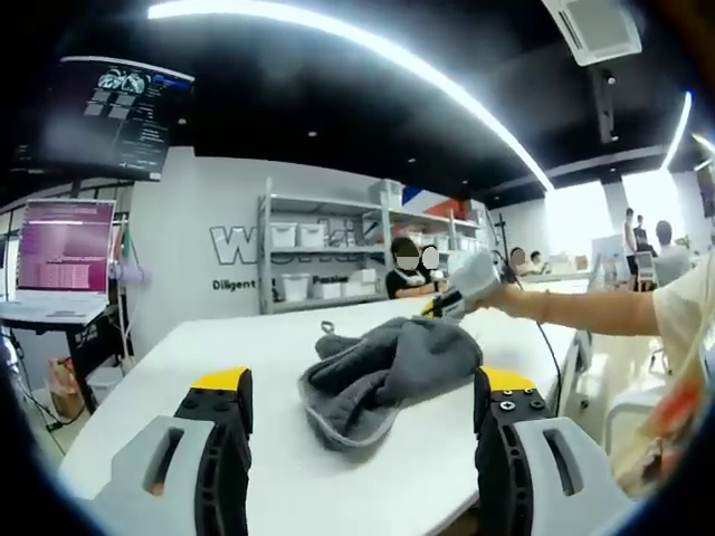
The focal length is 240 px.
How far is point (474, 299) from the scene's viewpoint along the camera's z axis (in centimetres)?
34.8

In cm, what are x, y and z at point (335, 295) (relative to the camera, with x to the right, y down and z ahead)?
(-29.0, 31.8, 268.2)

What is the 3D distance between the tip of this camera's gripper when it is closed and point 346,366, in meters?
0.190

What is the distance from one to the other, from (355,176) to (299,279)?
80.16 inches

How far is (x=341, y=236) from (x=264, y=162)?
1532 mm

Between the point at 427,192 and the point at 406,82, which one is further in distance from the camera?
the point at 427,192

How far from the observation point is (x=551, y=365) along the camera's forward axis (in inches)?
10.33

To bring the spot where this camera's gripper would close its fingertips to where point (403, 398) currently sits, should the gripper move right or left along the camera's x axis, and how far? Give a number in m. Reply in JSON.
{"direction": "right", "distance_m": 0.055}

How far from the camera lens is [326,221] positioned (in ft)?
10.745

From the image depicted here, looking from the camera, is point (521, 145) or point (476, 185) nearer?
point (521, 145)

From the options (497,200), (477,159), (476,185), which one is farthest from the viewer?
(497,200)

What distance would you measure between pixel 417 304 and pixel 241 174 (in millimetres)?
2684

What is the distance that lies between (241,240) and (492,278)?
2831mm

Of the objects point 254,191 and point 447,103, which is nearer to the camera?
point 447,103

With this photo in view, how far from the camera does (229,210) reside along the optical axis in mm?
2519

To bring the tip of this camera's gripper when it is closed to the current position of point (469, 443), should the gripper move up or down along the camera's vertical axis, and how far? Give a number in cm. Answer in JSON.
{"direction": "down", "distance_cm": 11.6}

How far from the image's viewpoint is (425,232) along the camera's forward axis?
438.7 cm

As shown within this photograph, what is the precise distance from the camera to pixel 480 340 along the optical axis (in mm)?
483

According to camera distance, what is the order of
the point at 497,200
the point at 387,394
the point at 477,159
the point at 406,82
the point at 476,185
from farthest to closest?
the point at 497,200
the point at 476,185
the point at 477,159
the point at 406,82
the point at 387,394

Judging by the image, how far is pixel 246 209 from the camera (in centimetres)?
265.1

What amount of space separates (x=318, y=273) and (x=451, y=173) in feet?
9.626

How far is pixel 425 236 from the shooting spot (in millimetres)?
3480

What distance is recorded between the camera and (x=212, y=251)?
2.378 meters

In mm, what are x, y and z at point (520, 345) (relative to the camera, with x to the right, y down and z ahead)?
(325, 160, 387)

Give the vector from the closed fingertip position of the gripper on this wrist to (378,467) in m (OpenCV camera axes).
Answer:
(0.017, 0.121, 0.025)

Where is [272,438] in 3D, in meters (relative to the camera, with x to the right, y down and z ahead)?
(-0.094, 0.180, 0.189)

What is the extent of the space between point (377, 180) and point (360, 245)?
1.250m
